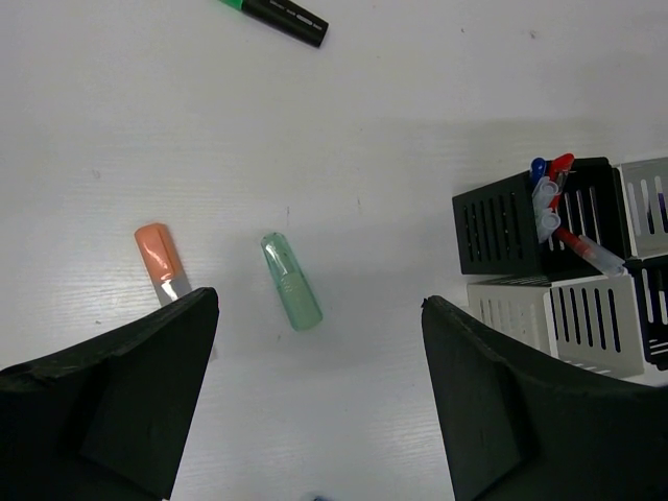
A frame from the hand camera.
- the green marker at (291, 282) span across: 2.6cm
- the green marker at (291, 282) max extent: 8.6cm
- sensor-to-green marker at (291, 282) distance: 33.8cm
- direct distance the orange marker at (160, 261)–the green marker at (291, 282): 10.3cm
